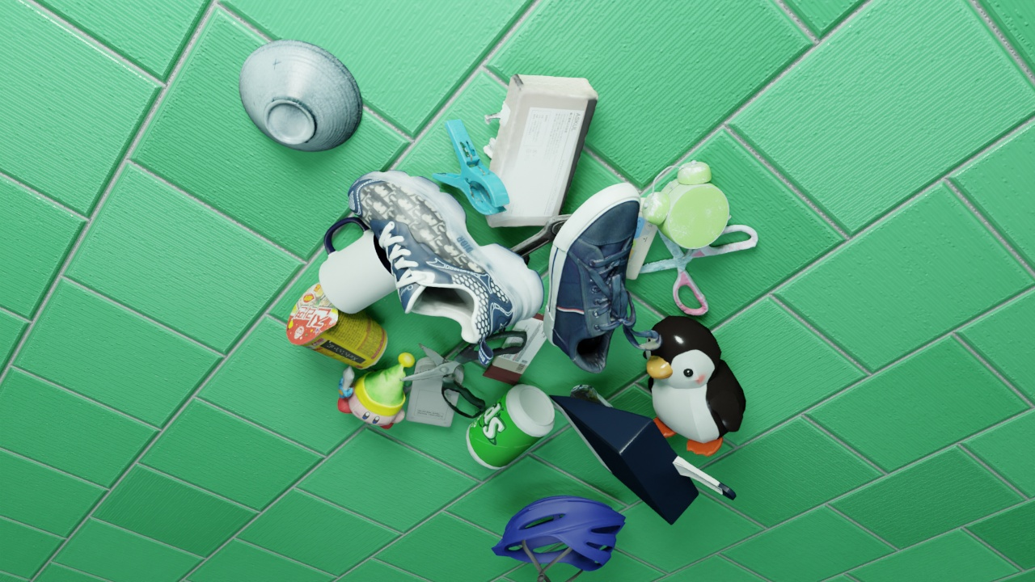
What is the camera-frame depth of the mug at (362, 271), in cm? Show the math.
Edge pixels: (333, 224), (371, 304)
True size parallel to the image plane ~ 11.4 cm
Size in the image = sqrt((371 - 333)**2 + (304 - 224)**2) = 89 px
Focal length ~ 740 px
Distance = focal length * true size / size in the image = 740 * 11.4 / 89 = 94.8 cm
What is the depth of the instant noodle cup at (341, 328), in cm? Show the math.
Edge pixels: (294, 306), (380, 359)
True size parallel to the image plane ~ 13.9 cm
Size in the image = sqrt((380 - 294)**2 + (359 - 306)**2) = 101 px
Distance = focal length * true size / size in the image = 740 * 13.9 / 101 = 101.8 cm
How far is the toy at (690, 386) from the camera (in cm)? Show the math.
Edge pixels: (653, 326), (719, 449)
True size parallel to the image plane ~ 19.6 cm
Size in the image = sqrt((719 - 653)**2 + (449 - 326)**2) = 140 px
Distance = focal length * true size / size in the image = 740 * 19.6 / 140 = 103.6 cm
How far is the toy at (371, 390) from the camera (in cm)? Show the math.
Edge pixels: (338, 399), (405, 399)
True size parallel to the image plane ~ 10.3 cm
Size in the image = 405 - 338 = 67 px
Distance = focal length * true size / size in the image = 740 * 10.3 / 67 = 113.8 cm
